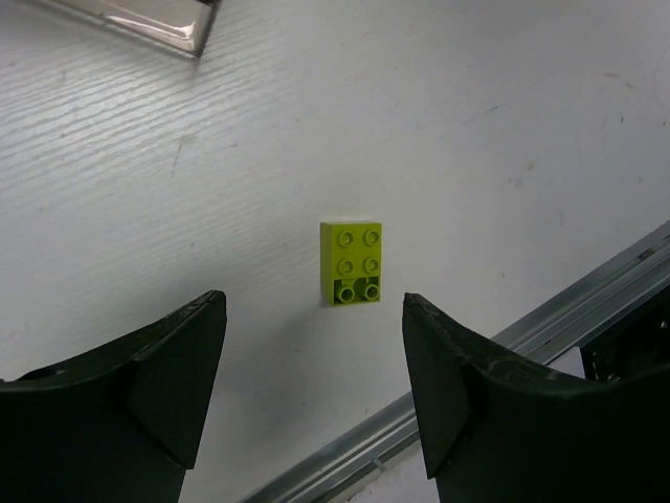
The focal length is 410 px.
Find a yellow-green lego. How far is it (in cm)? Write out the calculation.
Pixel: (350, 243)
Opposite edges: (351, 222), (351, 304)
Size in the image = 304 - 222 = 82 px
Physical size ≈ 4.7 cm
Depth = focal length × physical size / size in the image = 410 × 4.7 / 82 = 23.5 cm
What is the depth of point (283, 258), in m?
0.242
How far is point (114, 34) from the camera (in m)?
0.195
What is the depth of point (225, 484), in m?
0.250
